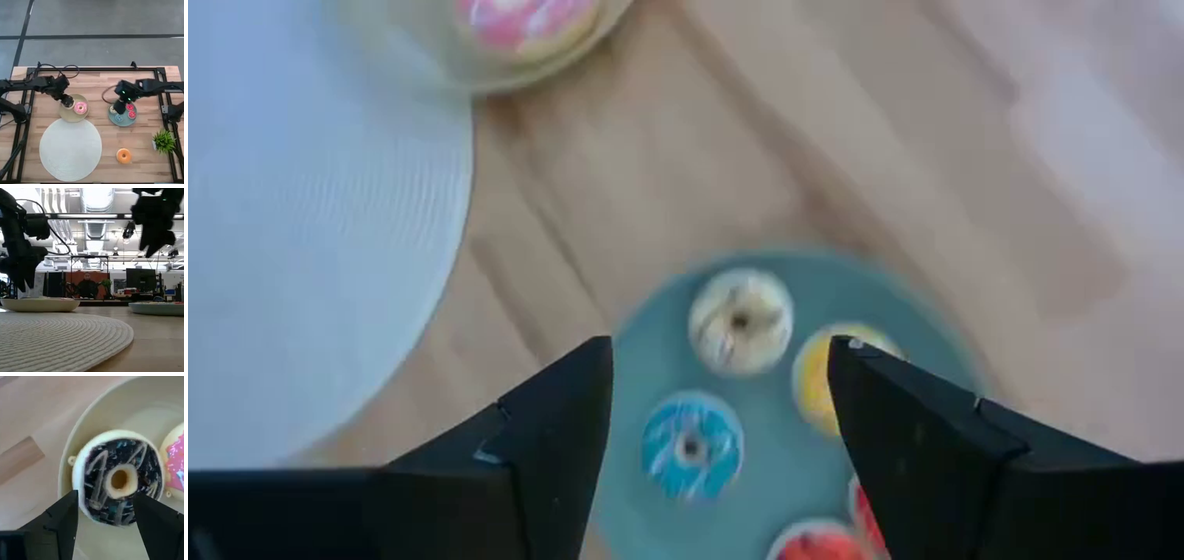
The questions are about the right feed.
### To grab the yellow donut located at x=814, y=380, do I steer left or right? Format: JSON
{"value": "right"}

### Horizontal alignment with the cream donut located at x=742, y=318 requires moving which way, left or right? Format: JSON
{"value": "right"}

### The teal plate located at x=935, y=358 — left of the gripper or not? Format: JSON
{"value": false}

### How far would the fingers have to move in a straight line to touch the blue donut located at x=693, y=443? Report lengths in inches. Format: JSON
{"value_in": 5.6}

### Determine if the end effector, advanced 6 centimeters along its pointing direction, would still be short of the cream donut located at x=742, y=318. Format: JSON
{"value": true}

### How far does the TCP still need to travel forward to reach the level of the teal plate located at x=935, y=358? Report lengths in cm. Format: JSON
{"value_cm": 10.4}

